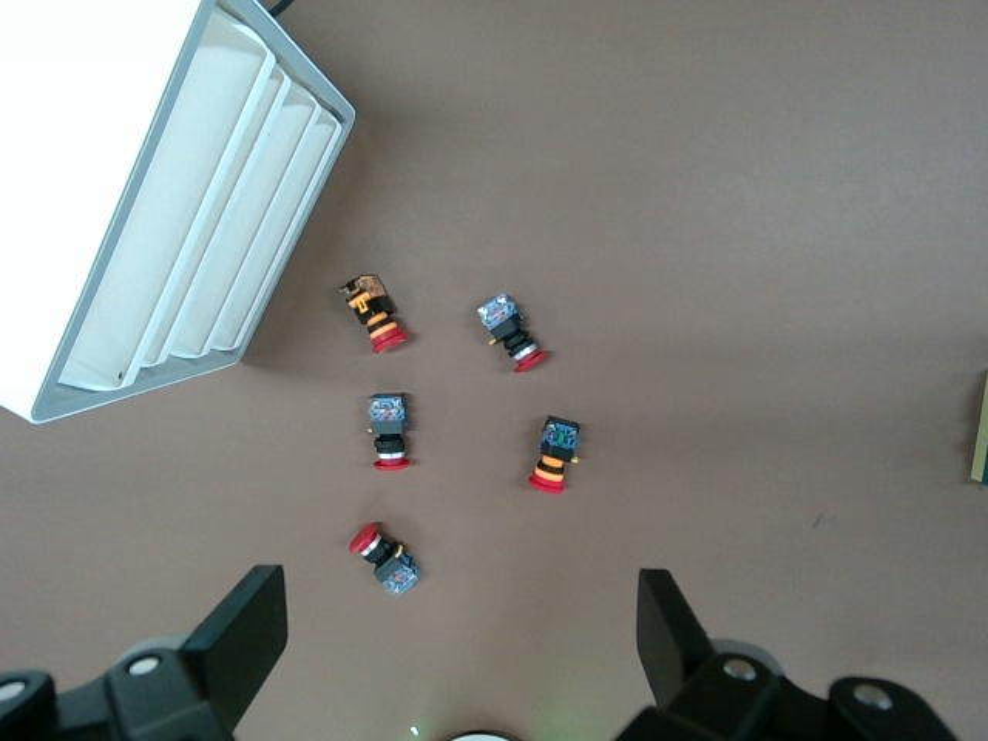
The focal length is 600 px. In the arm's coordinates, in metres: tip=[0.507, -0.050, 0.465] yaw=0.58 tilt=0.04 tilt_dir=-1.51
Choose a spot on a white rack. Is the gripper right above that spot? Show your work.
White rack: at (172, 233)
Where the gripper would land: (498, 380)
Offset right in the picture ≈ -0.205 m
Offset up in the picture ≈ 0.131 m
Picture right, in the arm's axes = (cos(yaw), sin(yaw)) = (cos(0.58), sin(0.58)) = (0.836, 0.548)
Picture up, in the arm's axes = (-sin(yaw), cos(yaw)) = (-0.548, 0.836)
Move = offset right × picture right + offset up × picture up = -0.205 × (0.836, 0.548) + 0.131 × (-0.548, 0.836) = (-0.243, -0.003) m
New position = tip + move = (0.507, -0.050) + (-0.243, -0.003) = (0.264, -0.053) m
Distance to move = √((-0.243)² + (-0.003)²) = 0.243 m
Lined up (within 0.02 m)? 0.243 ≥ 0.02, so no
